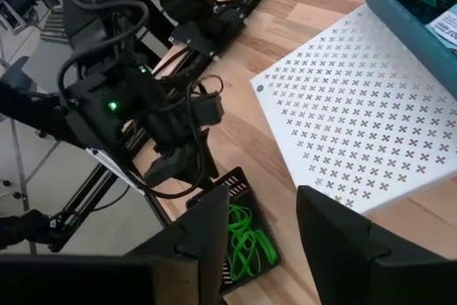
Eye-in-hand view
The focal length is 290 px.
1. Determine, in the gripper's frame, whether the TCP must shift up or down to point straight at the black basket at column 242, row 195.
down
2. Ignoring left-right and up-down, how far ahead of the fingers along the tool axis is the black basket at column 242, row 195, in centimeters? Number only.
32.9
